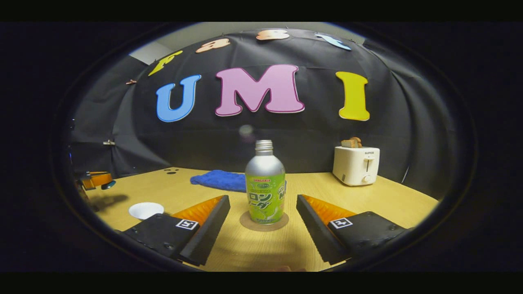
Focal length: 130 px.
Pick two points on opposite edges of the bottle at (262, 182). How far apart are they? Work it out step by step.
Actual span ≈ 6.3 cm
Edge pixels: (246, 183), (285, 181)
Span in the image = √((285 - 246)² + (183 - 181)²) = 39 px
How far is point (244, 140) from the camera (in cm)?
53.8
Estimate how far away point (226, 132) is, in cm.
53.5
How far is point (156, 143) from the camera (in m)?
0.526
